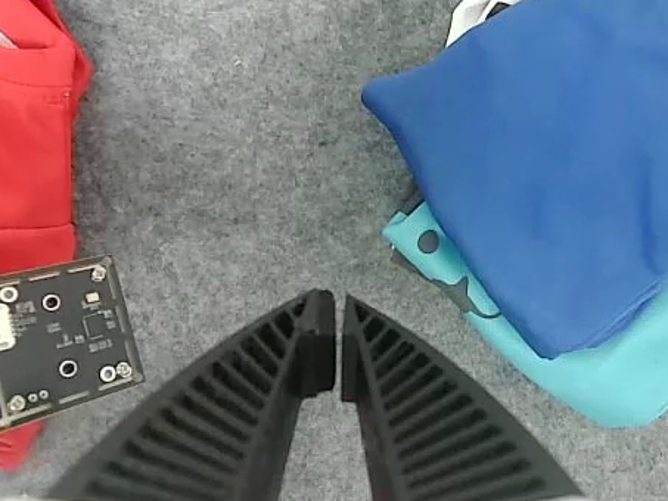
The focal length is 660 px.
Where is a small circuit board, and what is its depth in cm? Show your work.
Position in the image: (59, 349)
Endpoints: (37, 269), (71, 406)
Span in the image = sqrt((71 - 37)^2 + (406 - 269)^2) = 141 px
True span: about 3.8 cm
Distance from the camera = focal length * true span / span in the image = 660 * 3.8 / 141 = 17.8 cm
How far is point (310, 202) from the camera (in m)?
0.31
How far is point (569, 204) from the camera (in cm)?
27.7
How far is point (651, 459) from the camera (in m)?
0.34
